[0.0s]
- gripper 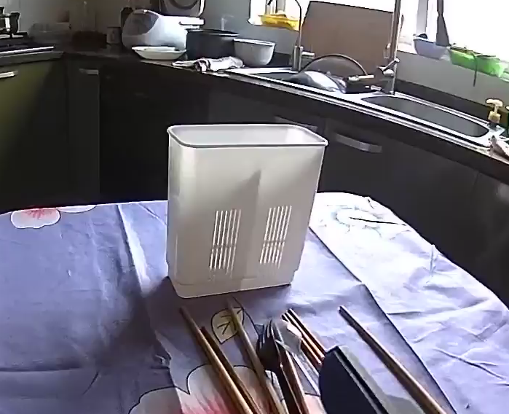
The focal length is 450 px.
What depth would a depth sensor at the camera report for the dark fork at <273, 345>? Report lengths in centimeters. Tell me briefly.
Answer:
Estimated at 36.9 centimeters.
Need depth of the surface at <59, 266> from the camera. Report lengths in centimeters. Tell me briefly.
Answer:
44.4 centimeters.
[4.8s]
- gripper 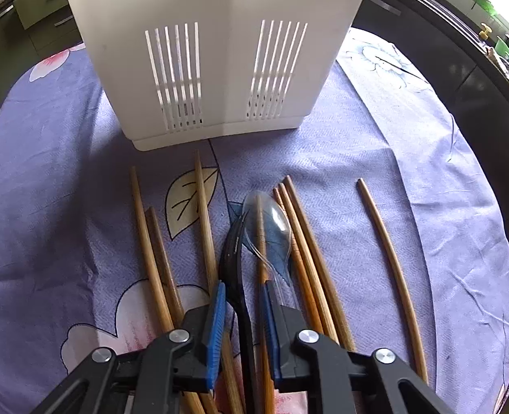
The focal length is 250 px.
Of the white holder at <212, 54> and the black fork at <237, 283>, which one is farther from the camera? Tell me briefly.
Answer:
The black fork lies farther out.
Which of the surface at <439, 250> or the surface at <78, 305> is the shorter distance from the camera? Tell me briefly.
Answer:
That would be the surface at <78, 305>.
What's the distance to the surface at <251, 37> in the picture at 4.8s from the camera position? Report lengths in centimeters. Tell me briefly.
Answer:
It's roughly 10.3 centimeters from the lens.
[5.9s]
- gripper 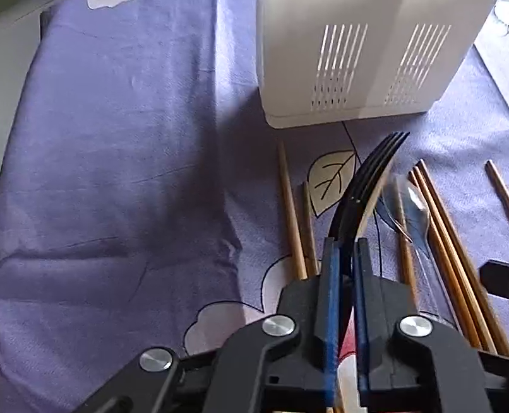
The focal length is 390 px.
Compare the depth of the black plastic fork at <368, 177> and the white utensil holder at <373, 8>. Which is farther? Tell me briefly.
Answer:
The white utensil holder sits farther back.
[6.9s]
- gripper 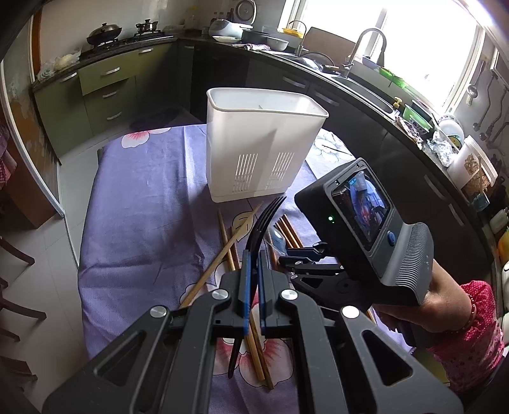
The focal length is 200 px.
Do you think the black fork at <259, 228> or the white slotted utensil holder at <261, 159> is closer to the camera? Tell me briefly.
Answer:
Looks like the black fork.
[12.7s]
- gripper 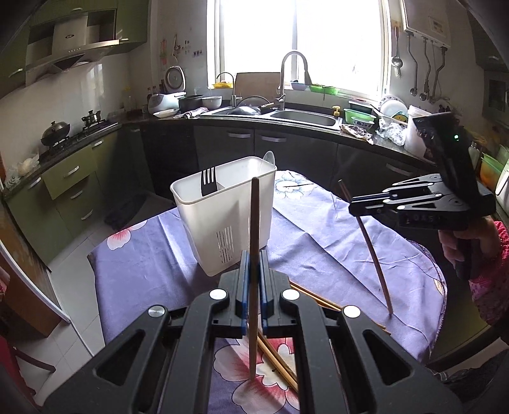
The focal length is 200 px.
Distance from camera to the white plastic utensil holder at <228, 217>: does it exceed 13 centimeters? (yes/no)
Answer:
Yes
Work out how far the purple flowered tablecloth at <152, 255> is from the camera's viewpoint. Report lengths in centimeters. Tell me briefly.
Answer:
Maybe 34.2 centimeters.
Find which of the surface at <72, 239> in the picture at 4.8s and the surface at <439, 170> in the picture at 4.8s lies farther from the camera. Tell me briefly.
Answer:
I think the surface at <439, 170> in the picture at 4.8s.
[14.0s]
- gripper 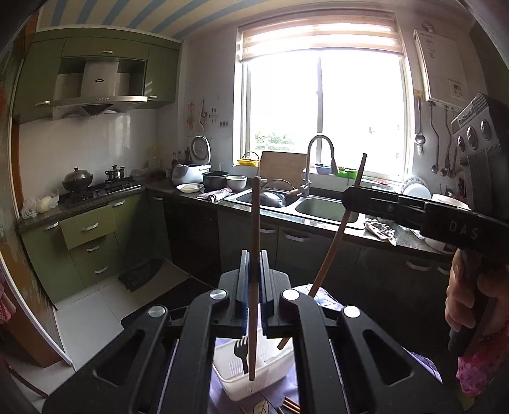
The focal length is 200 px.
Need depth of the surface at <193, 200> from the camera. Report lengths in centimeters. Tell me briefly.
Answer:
The surface at <193, 200> sits about 121.9 centimeters away.
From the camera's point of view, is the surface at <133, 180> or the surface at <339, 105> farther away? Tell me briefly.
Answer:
The surface at <133, 180>, by depth.
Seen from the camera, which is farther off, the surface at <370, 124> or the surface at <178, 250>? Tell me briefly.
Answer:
The surface at <178, 250> is farther.
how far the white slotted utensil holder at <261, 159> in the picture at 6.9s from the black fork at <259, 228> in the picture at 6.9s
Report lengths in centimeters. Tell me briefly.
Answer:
13.2 centimeters
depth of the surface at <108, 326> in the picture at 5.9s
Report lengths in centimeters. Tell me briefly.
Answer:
Maybe 21.6 centimeters.
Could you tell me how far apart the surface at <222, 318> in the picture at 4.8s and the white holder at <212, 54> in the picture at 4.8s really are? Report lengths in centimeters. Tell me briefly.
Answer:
About 12.3 centimeters.
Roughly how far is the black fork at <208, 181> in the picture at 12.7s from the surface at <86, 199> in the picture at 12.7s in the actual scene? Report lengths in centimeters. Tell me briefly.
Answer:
It comes to 162.3 centimeters.
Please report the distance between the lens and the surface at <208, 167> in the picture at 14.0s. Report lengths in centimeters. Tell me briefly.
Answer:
Approximately 161.3 centimeters.
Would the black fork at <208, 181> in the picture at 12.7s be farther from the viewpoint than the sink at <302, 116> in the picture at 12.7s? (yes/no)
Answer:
No
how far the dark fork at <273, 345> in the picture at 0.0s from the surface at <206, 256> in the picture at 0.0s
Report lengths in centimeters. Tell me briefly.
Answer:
10.6 centimeters
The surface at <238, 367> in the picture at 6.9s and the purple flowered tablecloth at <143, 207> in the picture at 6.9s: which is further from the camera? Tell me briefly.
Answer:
I think the purple flowered tablecloth at <143, 207> in the picture at 6.9s.
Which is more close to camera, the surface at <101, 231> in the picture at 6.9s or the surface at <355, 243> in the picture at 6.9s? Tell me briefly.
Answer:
Pretty sure it's the surface at <355, 243> in the picture at 6.9s.
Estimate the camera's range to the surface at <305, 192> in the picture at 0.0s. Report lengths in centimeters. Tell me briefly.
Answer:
43.0 centimeters from the camera.
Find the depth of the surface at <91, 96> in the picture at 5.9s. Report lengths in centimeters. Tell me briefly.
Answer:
Depth: 28.8 centimeters.
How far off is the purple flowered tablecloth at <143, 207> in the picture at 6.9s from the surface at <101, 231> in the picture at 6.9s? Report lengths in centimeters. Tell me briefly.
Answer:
I get 8.0 centimeters.
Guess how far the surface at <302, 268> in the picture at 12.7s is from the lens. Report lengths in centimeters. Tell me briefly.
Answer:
Looks like 32.2 centimeters.
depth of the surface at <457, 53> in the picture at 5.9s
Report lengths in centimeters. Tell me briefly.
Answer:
20.9 centimeters from the camera.
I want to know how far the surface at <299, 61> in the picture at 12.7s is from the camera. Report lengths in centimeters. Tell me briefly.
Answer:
Maybe 113.2 centimeters.
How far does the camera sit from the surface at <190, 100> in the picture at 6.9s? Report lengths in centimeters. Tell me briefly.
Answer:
Its depth is about 146.9 centimeters.
